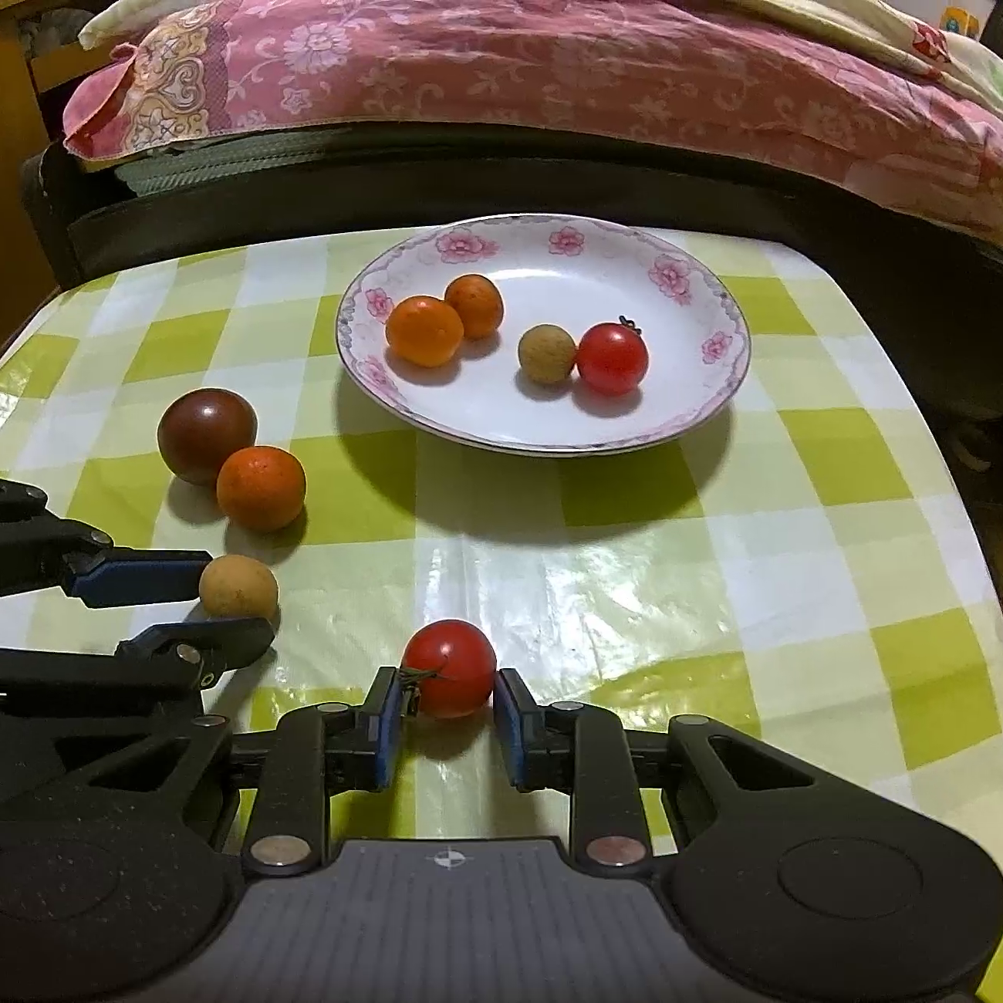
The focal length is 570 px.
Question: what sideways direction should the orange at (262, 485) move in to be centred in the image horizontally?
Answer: Right.

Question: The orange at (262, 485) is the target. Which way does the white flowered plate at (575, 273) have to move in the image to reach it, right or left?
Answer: Left.

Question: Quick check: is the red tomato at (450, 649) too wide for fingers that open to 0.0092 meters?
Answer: Yes.

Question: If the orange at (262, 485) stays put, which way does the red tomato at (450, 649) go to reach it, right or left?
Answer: Left.

